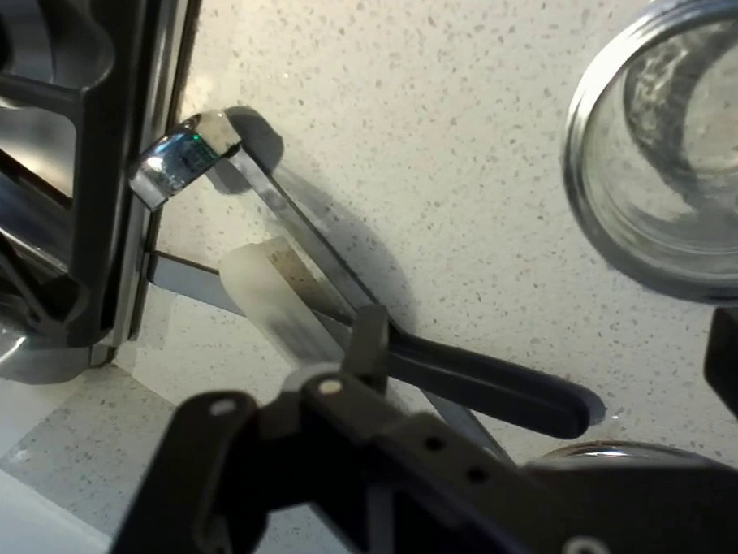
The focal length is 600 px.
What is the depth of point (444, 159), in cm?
26.9
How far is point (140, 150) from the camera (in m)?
0.299
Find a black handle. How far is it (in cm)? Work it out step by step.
Location: (515, 394)
Edges: (478, 411), (496, 359)
Size in pixels = sqrt((496 - 478)**2 + (411 - 359)**2) = 55 px
Physical size ~ 3.0 cm
Distance = focal length * physical size / size in pixels = 600 * 3.0 / 55 = 32.7 cm
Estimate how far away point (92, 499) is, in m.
0.405
